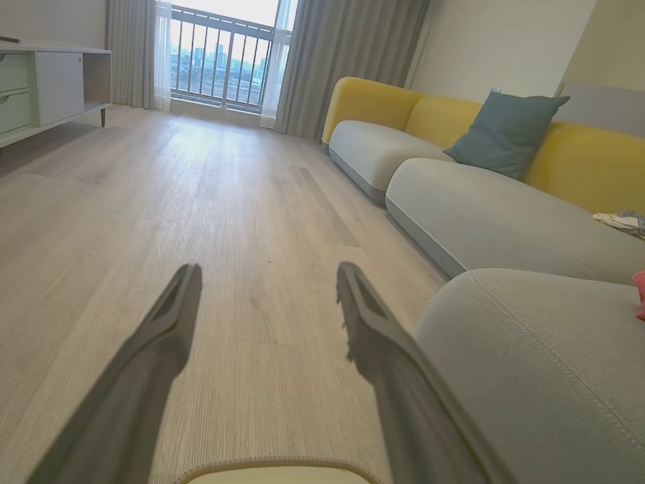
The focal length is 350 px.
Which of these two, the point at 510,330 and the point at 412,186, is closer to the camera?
the point at 510,330

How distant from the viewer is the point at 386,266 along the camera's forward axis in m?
1.360

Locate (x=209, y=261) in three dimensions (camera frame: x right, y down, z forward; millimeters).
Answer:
(-366, 62, 1074)

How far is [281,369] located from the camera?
30.49 inches

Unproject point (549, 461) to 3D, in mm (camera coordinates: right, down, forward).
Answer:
(275, 266, 446)

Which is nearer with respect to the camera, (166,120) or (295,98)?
(166,120)

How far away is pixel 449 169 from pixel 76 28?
2.620m

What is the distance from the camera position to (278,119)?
11.392ft

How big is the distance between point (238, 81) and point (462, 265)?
299.7 centimetres

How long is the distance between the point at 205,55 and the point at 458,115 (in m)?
2.401

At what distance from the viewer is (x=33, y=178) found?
1252mm

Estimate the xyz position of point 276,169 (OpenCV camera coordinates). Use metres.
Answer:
(-0.307, -0.472, 2.212)

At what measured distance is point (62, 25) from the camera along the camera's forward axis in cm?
195.4

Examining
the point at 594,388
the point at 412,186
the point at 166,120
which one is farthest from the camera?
the point at 166,120

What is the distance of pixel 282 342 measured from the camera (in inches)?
33.51

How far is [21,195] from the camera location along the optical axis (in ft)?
3.651

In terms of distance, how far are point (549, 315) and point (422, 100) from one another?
2595mm

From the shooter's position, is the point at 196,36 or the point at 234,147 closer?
the point at 234,147

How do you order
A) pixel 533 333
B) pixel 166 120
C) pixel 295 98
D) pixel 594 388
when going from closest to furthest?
pixel 594 388 → pixel 533 333 → pixel 166 120 → pixel 295 98

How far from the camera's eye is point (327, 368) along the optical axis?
0.814 meters

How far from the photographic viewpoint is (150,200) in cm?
134.5

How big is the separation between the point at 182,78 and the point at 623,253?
11.538 feet

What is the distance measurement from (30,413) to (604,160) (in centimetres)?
196.7
